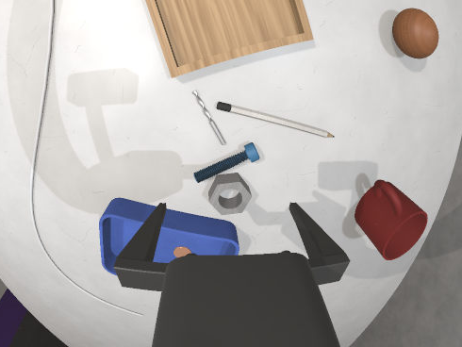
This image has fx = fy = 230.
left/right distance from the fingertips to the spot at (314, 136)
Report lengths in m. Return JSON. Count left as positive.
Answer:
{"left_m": -0.098}
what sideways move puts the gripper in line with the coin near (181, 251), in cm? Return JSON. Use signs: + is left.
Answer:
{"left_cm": 5.0}
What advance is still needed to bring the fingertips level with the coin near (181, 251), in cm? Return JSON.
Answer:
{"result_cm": 9.8}
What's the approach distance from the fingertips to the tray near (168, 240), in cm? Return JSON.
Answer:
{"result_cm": 10.0}
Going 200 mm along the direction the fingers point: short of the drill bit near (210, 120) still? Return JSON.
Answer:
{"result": false}
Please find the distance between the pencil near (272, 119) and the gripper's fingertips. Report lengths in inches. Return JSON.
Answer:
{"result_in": 4.5}
